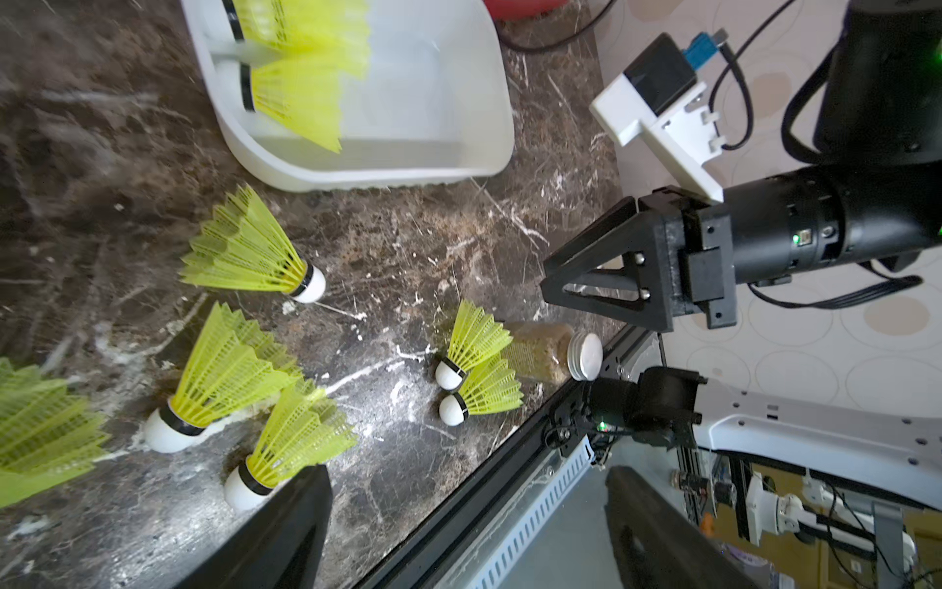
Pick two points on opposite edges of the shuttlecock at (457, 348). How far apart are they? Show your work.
Actual size ≈ 7.2 cm
Opposite edges: (436, 368), (492, 316)
Size in pixels = √((492 - 436)² + (368 - 316)²) = 76 px
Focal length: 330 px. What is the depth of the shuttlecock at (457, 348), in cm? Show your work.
Depth = focal length · actual size / size in pixels = 330 · 7.2 / 76 = 31.3 cm
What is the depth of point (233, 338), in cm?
17.9
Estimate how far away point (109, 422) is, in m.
0.184
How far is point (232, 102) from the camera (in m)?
0.223
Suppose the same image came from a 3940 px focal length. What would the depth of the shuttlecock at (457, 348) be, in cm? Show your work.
Depth = focal length · actual size / size in pixels = 3940 · 7.2 / 76 = 373.3 cm
